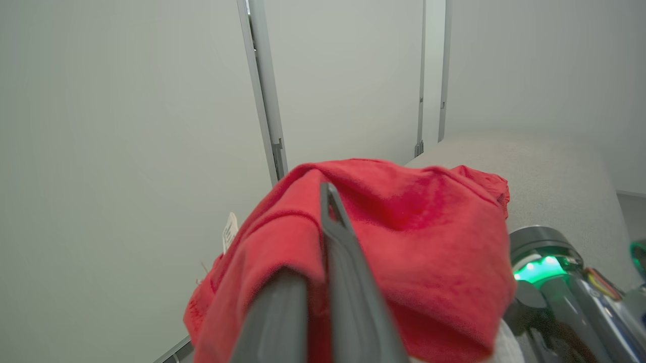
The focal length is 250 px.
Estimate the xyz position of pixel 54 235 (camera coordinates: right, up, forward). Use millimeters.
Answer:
(-480, -111, 414)

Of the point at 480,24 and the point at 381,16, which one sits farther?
the point at 480,24

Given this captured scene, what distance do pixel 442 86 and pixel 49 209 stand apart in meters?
1.647

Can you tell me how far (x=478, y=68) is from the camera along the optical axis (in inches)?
49.42

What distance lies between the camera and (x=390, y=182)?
99 millimetres

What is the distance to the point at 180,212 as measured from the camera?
1.900ft

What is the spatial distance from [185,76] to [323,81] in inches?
17.87

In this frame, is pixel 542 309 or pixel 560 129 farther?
pixel 560 129

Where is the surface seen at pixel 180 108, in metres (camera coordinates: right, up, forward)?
(-0.316, 0.143, 0.539)

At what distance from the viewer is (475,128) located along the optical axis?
4.499 ft

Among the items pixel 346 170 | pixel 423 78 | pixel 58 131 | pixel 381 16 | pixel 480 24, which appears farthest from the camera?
pixel 423 78

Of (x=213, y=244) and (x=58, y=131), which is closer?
(x=58, y=131)

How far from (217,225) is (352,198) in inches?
25.22

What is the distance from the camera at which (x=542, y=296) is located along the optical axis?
4.56 inches

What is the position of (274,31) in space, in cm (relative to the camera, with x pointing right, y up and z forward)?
(-13.5, 39.3, 67.4)

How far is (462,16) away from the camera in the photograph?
1.228 m

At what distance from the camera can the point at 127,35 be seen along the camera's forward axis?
0.445 meters

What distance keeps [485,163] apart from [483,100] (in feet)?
2.407

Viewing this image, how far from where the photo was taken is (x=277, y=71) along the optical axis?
2.329 feet

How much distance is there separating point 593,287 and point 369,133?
1051 millimetres

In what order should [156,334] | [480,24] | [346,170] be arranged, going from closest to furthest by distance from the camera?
[346,170]
[156,334]
[480,24]

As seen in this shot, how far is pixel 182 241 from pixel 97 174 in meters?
0.234

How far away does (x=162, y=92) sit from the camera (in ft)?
1.665
